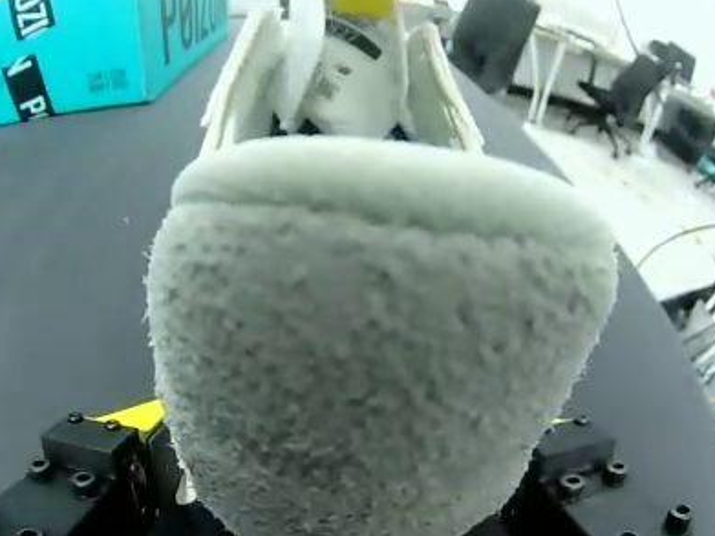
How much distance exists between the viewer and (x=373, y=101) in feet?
0.37

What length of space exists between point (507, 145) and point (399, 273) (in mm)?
335

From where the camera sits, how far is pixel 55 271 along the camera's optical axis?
0.517 feet

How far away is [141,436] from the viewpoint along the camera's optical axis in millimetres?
74

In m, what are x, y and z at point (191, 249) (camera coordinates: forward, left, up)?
(0.045, 0.021, 0.002)

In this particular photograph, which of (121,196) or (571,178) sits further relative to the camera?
(571,178)

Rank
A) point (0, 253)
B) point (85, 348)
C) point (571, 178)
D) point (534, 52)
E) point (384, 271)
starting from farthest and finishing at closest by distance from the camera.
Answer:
point (534, 52)
point (571, 178)
point (0, 253)
point (85, 348)
point (384, 271)

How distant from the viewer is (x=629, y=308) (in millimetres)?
190

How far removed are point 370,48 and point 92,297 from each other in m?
0.16

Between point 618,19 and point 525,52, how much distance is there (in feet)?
4.15

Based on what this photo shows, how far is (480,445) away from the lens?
2.20 inches

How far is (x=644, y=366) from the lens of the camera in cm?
15.9

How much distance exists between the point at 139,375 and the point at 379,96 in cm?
13.4

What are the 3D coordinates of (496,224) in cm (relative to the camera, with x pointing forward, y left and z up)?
(4.6, -1.7, 0.5)

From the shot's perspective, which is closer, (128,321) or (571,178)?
(128,321)

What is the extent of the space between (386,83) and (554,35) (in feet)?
10.24

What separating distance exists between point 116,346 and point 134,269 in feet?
0.15

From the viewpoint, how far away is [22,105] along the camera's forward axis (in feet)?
0.91

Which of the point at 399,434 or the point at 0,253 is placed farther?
the point at 0,253

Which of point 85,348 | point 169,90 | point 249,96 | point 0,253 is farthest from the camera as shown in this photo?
point 169,90

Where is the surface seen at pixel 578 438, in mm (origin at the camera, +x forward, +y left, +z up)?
(72, -51, -39)

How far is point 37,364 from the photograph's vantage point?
12.0cm

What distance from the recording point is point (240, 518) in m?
0.07
